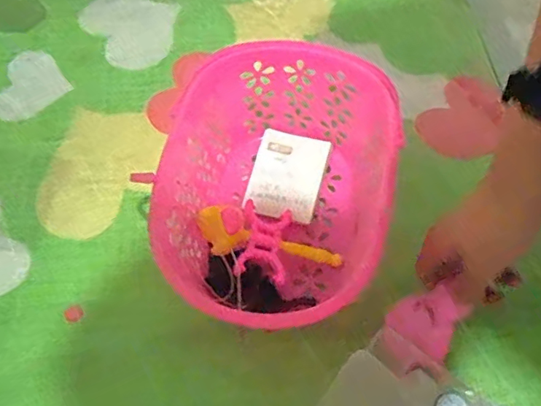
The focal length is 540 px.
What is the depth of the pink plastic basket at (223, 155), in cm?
49.7
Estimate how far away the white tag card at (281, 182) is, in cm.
56.7
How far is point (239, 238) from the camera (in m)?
0.501
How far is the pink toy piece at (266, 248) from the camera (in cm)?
51.5
